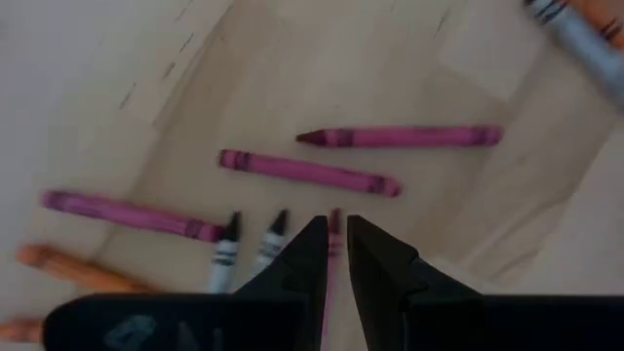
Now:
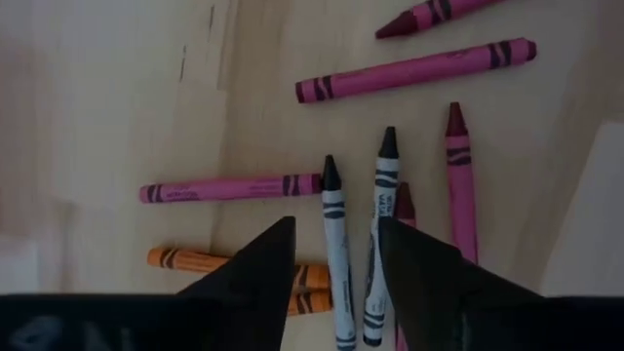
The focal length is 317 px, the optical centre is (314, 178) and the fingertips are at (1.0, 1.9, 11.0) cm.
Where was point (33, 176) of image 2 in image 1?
out of view
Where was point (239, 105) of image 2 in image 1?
[167, 148]
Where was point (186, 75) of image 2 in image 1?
[128, 105]
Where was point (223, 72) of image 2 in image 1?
[162, 116]
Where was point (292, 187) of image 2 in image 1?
[194, 232]
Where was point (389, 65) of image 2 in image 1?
[297, 163]
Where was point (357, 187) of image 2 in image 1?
[248, 246]
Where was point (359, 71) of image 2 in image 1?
[273, 159]
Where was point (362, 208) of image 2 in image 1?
[246, 263]
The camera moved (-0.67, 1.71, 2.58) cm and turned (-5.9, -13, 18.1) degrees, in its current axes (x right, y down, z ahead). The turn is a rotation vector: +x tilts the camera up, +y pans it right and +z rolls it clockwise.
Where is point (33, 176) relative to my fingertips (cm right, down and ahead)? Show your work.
Same point in image 1: out of view, so can't triangulate
Depth ≈ 15.3 cm
Right of the camera = (x − centre x) × depth ÷ focal length = (33 − 314) × 15.3 ÷ 317 = -13.6 cm
Down from the camera = (y − centre y) × depth ÷ focal length = (176 − 178) × 15.3 ÷ 317 = -0.1 cm
From the fingertips = (right, down, depth) − fingertips = (-13.6, -0.1, 15.3) − (1.0, 1.9, 11.0) = (-14.6, -2.0, 4.3) cm
Between the fingers? no
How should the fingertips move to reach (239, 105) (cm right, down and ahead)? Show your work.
Same point in image 1: (167, 148)
Lens distortion: small
Without the rotation = (167, 148) rotated by (5.9, 13, -18.1) degrees = (239, 152)
Disparity in y = 152 − 105 = 47 px
Pixels from centre = 152 − 178 = -26 px
Depth = (focal length × move down − pixels from centre × move ahead) ÷ disparity = (317 × 1.71 − (-26) × 2.58) ÷ 47 = (542.07 − (-67.08)) ÷ 47 = 609.15 ÷ 47 = 13.0 cm
Right of the camera = (x − centre x) × depth ÷ focal length = (239 − 314) × 13.0 ÷ 317 = -3.1 cm
Down from the camera = (y − centre y) × depth ÷ focal length = (105 − 178) × 13.0 ÷ 317 = -3.0 cm
From the fingertips = (right, down, depth) − fingertips = (-3.1, -3.0, 13.0) − (1.0, 1.9, 11.0) = (-4.1, -4.9, 2.0) cm
Between the fingers? no
